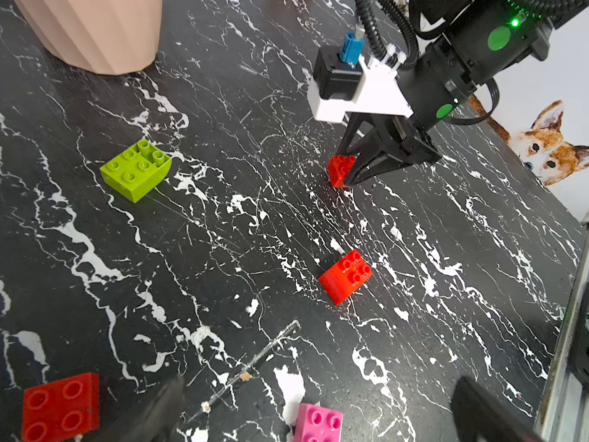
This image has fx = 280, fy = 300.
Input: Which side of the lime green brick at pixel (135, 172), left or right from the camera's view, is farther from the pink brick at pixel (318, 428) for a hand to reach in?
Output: Left.
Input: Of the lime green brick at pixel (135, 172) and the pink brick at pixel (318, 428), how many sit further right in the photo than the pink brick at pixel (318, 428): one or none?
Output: None.
